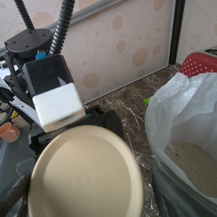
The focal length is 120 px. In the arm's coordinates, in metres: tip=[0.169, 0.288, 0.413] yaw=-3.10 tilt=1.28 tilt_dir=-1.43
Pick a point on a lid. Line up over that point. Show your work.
Lid: pixel (85, 175)
Spot straight below the gripper: (93, 177)
Gap right in the picture ≈ -0.001 m
Gap up in the picture ≈ -0.003 m
Picture right, in the arm's axes = (cos(yaw), sin(yaw)) = (cos(-3.10), sin(-3.10)) = (-0.999, -0.042)
Picture up, in the arm's axes = (-sin(yaw), cos(yaw)) = (0.042, -0.999)
Move = gap right · picture right + gap up · picture up = -0.001 · (-0.999, -0.042) + (-0.003) · (0.042, -0.999) = (0.001, 0.003) m
Target = tip + move = (0.169, 0.288) + (0.001, 0.003) = (0.170, 0.291) m
Distance to move = √(0.001² + 0.003²) = 0.003 m
Lined up to begin with (within 0.02 m)? 0.003 < 0.02, so yes
